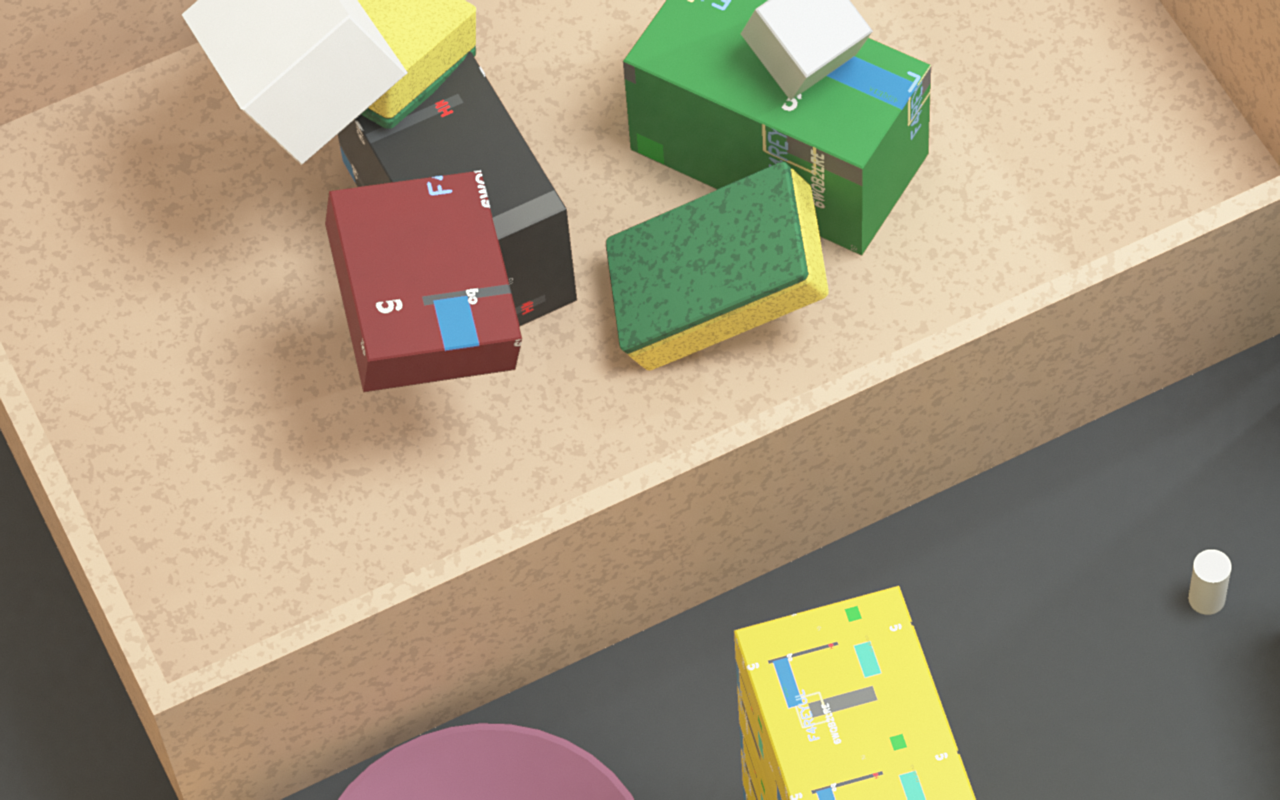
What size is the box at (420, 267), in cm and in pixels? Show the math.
Physical span ≈ 9.1 cm
Edge pixels: (401, 181), (445, 379)
Span in the image = √((445 - 401)² + (379 - 181)²) = 203 px
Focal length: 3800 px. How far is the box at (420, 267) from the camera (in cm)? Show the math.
Distance = focal length · physical span / span in the image = 3800 · 9.1 / 203 = 170.3 cm
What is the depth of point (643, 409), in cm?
173.7
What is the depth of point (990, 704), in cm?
165.6
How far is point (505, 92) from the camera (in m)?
1.833
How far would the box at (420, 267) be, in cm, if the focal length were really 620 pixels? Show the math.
Distance = focal length · physical span / span in the image = 620 · 9.1 / 203 = 27.8 cm
